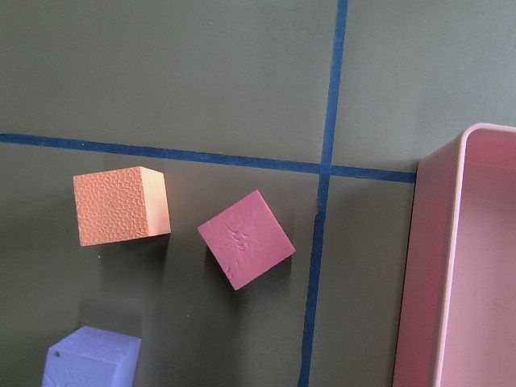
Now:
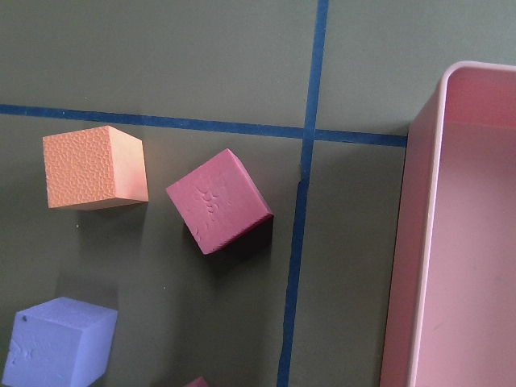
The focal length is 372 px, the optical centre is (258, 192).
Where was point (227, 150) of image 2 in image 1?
[256, 191]
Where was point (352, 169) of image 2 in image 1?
[366, 204]
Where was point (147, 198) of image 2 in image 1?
[169, 230]
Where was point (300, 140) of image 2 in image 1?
[317, 175]
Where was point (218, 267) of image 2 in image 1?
[239, 295]
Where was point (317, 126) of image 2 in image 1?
[333, 163]
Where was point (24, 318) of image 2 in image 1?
[57, 353]
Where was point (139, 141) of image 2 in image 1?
[161, 174]
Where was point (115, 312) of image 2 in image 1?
[139, 340]
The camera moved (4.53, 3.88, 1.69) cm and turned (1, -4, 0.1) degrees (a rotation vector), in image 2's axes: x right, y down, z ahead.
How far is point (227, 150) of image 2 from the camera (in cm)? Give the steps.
Same point in image 1: (256, 191)
Lens distortion: small
Without the rotation = (256, 191) rotated by (-1, 4, -0.1) degrees = (282, 197)
Shift in x = 282 - 227 = 55 px
Pixels from centre = 282 - 258 = 24 px
Depth = (focal length * move right - pixels from centre * move ahead) / shift = (372 * 4.53 - 24 * 1.69) / 55 = (1685.16 - 40.56) / 55 = 1644.6 / 55 = 29.9 cm
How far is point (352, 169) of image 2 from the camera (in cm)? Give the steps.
Same point in image 1: (366, 204)
Lens distortion: small
Without the rotation = (366, 204) rotated by (-1, 4, -0.1) degrees = (395, 211)
Shift in x = 395 - 352 = 43 px
Pixels from centre = 395 - 258 = 137 px
Depth = (focal length * move right - pixels from centre * move ahead) / shift = (372 * 4.53 - 137 * 1.69) / 43 = (1685.16 - 231.53) / 43 = 1453.63 / 43 = 33.8 cm
